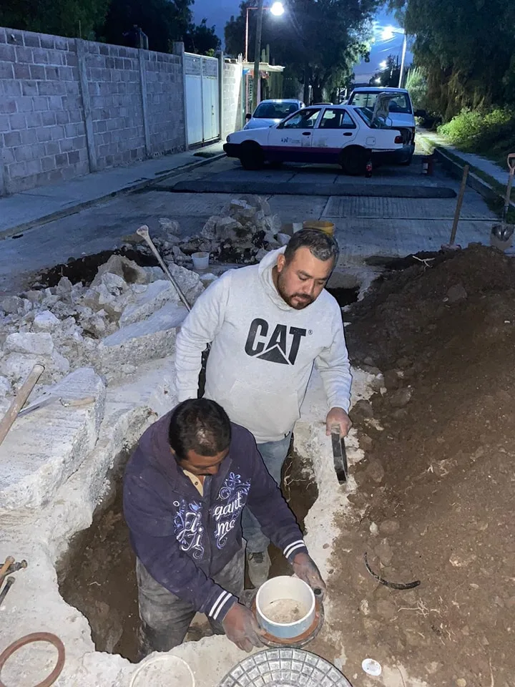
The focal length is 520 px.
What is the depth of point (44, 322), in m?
4.496
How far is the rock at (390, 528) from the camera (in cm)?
280.3
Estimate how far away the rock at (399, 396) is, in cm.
394.9
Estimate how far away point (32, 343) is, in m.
3.852
